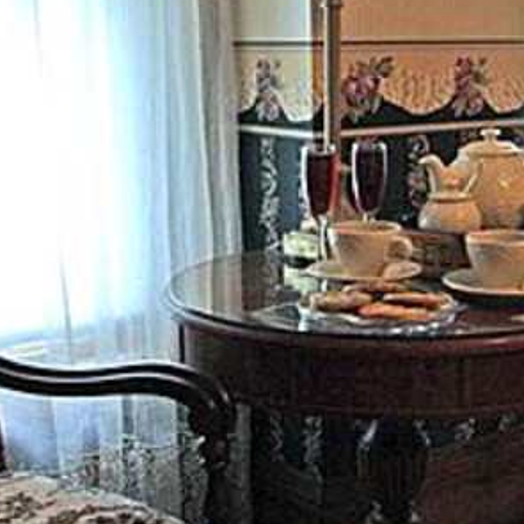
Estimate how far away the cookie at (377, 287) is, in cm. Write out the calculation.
Endpoints: (345, 285), (408, 289)
Actual size ≈ 10.1 cm
Size in the image = √((408 − 345)² + (289 − 285)²) = 63 px
Focal length ≈ 1240 px
Depth = focal length × actual size ÷ size in the image = 1240 × 10.1 ÷ 63 = 198.8 cm
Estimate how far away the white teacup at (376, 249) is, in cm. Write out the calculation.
Endpoints: (330, 249), (414, 249)
Actual size ≈ 13.8 cm
Size in the image = 414 − 330 = 84 px
Depth = focal length × actual size ÷ size in the image = 1240 × 13.8 ÷ 84 = 203.7 cm
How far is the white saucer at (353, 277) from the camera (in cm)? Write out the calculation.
Endpoints: (303, 271), (421, 271)
Actual size ≈ 19.7 cm
Size in the image = 421 − 303 = 118 px
Depth = focal length × actual size ÷ size in the image = 1240 × 19.7 ÷ 118 = 207.0 cm
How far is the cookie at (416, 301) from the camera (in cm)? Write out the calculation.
Endpoints: (383, 296), (451, 302)
Actual size ≈ 10.6 cm
Size in the image = √((451 − 383)² + (302 − 296)²) = 68 px
Depth = focal length × actual size ÷ size in the image = 1240 × 10.6 ÷ 68 = 193.3 cm
